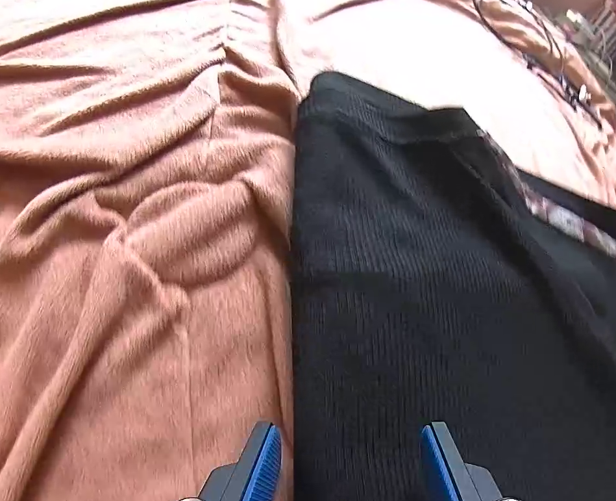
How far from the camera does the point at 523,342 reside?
0.458 ft

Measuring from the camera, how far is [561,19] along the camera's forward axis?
1.160m

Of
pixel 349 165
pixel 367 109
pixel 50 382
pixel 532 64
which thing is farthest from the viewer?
pixel 532 64

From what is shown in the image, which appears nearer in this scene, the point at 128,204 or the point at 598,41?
the point at 128,204

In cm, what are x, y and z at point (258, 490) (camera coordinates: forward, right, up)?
(8.3, -1.3, -5.6)

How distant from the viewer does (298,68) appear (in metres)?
0.243

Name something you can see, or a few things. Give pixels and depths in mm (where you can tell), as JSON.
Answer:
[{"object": "rumpled salmon-pink fleece blanket", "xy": [54, 189], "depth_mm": 129}, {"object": "black ribbed knit garment", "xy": [463, 293], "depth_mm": 141}, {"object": "patterned band", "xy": [573, 221]}]

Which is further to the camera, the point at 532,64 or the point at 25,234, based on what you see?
the point at 532,64

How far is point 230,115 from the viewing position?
0.193 metres

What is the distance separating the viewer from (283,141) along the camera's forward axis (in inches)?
7.62

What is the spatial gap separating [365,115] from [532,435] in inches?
6.29

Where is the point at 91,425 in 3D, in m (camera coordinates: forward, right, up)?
(0.103, -0.069, -0.050)

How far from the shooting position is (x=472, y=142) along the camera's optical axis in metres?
0.178

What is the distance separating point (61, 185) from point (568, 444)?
0.737 ft

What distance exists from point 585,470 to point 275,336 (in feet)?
0.463

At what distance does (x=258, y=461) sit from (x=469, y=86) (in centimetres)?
37.1

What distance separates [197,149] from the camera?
17.3 cm

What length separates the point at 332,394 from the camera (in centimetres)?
11.8
